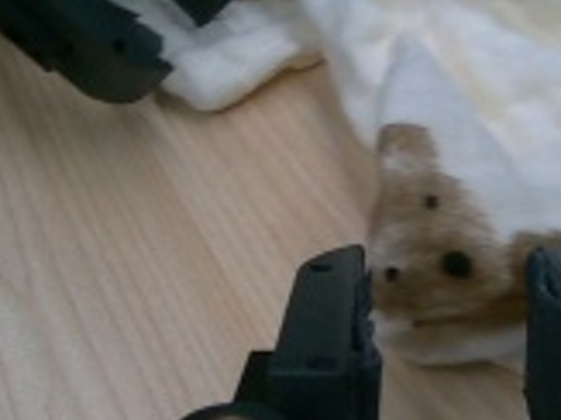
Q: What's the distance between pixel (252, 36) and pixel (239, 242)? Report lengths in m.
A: 0.056
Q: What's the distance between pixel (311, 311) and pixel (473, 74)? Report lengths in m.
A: 0.077
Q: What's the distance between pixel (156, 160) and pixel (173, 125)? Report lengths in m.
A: 0.010
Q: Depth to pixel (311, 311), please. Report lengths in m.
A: 0.083
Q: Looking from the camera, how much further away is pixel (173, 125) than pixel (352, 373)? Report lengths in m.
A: 0.107
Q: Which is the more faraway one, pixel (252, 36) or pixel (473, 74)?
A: pixel (252, 36)
